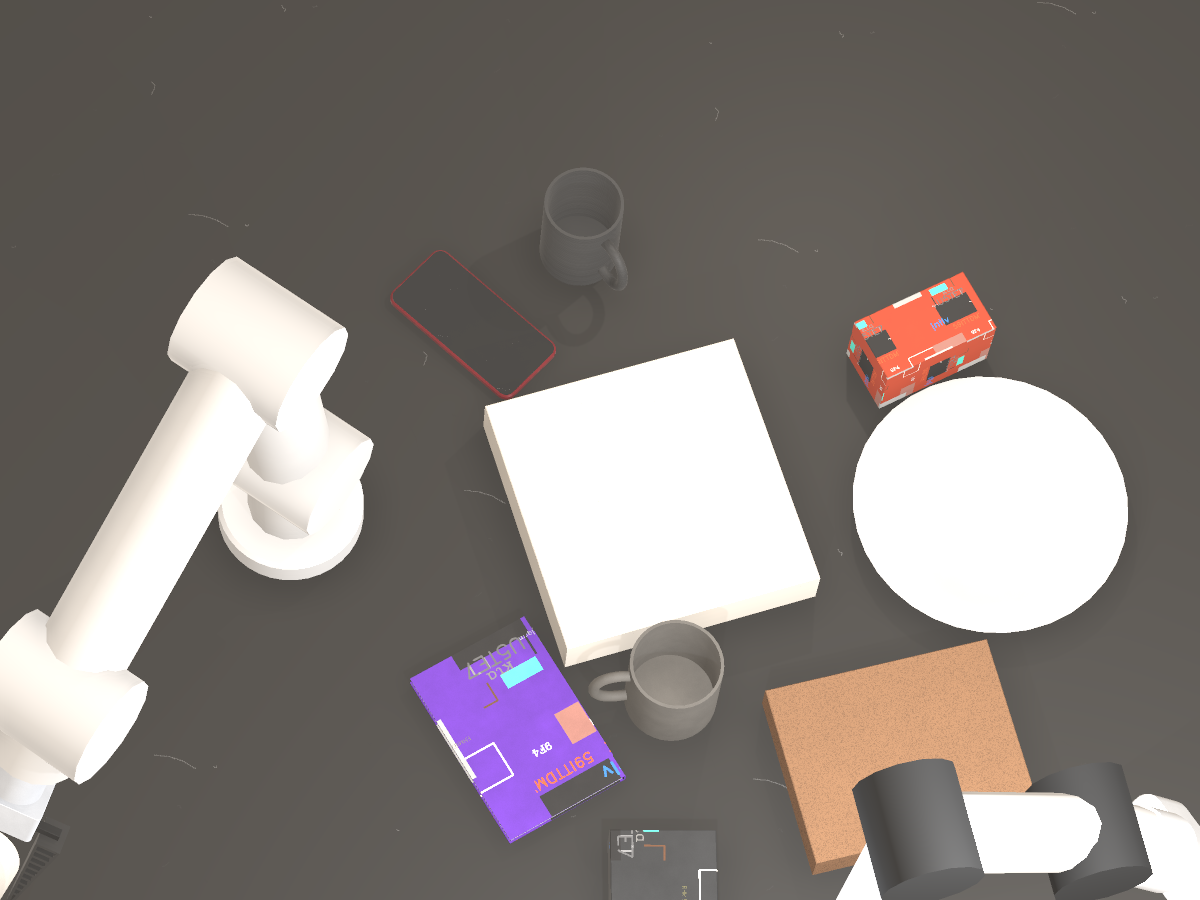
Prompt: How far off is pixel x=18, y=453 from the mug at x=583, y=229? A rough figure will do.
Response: 59 cm.

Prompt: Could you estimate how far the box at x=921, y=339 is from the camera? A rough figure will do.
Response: 441 cm.

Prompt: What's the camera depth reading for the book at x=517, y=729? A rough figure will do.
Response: 430 cm.

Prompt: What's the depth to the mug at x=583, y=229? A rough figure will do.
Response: 452 cm.

